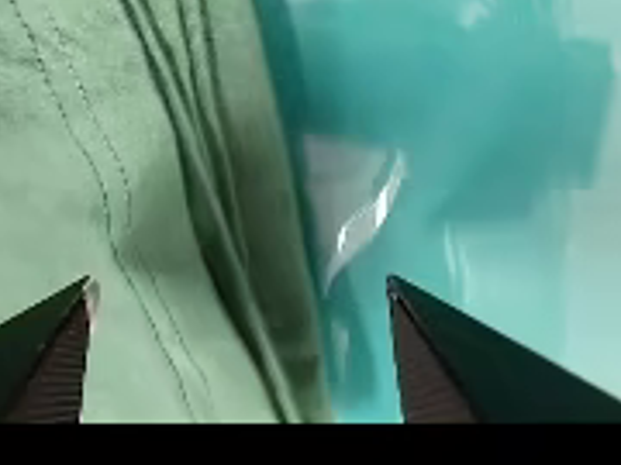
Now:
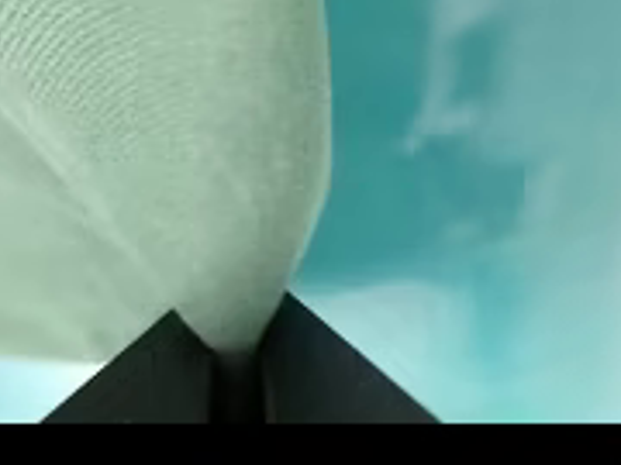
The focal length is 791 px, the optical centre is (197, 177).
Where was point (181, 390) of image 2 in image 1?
on the gripper
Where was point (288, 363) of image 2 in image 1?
on the gripper
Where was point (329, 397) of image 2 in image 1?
on the gripper
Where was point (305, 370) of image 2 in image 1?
on the gripper
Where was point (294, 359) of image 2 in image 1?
on the gripper
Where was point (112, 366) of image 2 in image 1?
on the gripper
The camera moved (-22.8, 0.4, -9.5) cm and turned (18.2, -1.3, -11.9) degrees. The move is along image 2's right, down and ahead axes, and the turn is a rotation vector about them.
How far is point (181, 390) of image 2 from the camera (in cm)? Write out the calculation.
Match in image 1: it moves with the camera, so can't triangulate
Estimated depth ≈ 11.4 cm
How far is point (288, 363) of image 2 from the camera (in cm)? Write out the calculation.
Match in image 1: it moves with the camera, so can't triangulate
Estimated depth ≈ 12.3 cm
